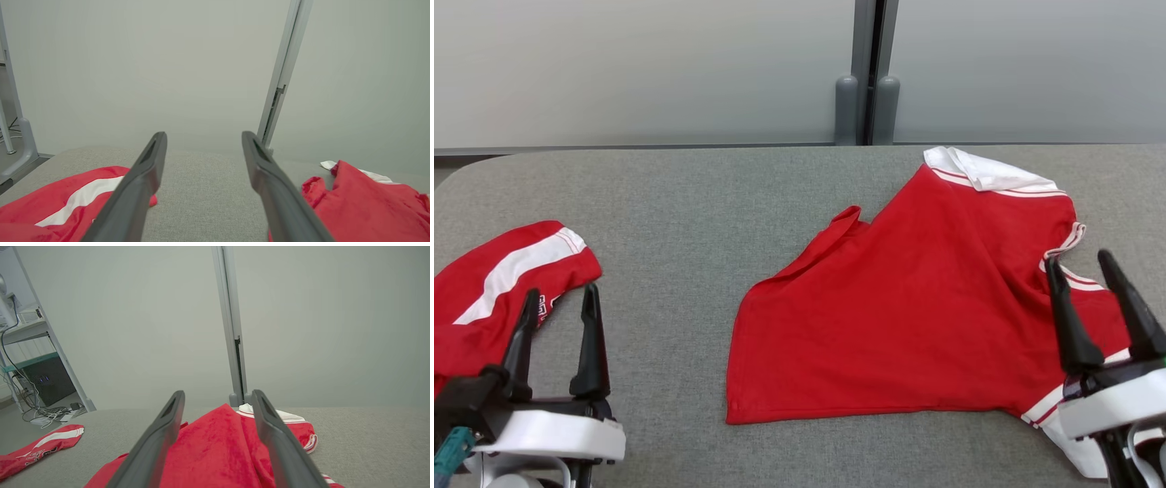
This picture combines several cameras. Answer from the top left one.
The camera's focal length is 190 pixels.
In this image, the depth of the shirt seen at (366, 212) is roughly 12.0 inches.
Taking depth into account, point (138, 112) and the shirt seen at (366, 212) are 28.6 inches apart.
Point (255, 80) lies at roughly 28.0 inches from the camera.
